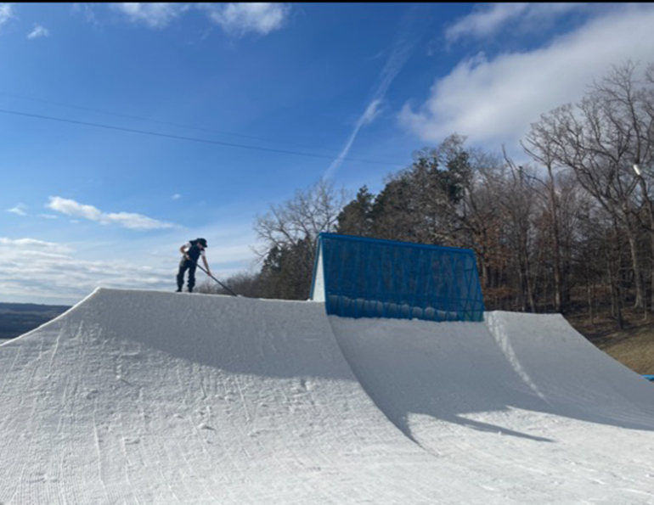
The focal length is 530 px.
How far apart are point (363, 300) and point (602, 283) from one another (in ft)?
82.0

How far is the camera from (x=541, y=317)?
15.7m

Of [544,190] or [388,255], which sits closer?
[388,255]

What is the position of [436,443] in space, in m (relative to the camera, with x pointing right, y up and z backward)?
(1.84, -3.19, -8.93)

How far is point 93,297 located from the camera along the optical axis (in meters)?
10.1

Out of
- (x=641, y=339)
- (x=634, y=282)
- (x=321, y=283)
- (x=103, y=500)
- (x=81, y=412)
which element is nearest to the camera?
(x=103, y=500)

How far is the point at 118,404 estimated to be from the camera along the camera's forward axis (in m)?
7.98

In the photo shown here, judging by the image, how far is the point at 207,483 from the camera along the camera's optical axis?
647cm

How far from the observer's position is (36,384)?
311 inches

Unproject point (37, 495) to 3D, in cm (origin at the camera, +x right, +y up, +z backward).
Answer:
(-314, -264, -580)

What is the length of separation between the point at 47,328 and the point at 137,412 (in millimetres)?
2480

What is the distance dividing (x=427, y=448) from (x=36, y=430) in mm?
5743

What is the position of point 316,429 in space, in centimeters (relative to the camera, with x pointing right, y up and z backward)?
(-17, -284, -860)

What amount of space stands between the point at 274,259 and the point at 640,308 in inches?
978

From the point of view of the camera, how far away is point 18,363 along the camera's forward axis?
818cm

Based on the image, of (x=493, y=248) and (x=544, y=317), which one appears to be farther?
(x=493, y=248)

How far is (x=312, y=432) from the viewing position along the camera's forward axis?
8477mm

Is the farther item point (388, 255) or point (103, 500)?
point (388, 255)

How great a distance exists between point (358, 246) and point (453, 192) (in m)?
24.9

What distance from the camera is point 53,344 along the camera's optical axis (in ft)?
28.9

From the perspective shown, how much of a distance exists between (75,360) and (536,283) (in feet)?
113

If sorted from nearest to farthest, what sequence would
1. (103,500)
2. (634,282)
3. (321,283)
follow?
(103,500) → (321,283) → (634,282)

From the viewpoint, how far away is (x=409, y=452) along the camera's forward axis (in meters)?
8.21
